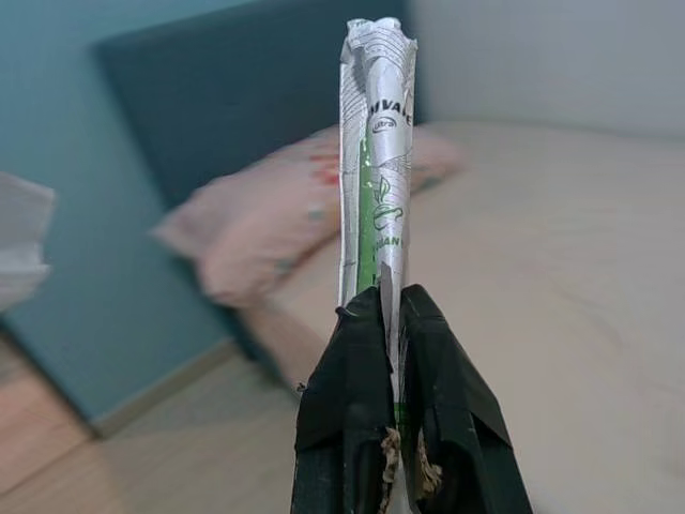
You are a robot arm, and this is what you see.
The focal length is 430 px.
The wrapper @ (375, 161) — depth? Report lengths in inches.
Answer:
~5 in
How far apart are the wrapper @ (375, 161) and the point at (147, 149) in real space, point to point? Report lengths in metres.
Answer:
~0.91 m
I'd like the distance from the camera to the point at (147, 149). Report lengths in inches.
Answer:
~36 in
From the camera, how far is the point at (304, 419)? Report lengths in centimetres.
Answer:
~7 cm
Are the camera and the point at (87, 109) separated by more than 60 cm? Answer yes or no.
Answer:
yes
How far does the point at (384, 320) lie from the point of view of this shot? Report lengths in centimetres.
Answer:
~9 cm
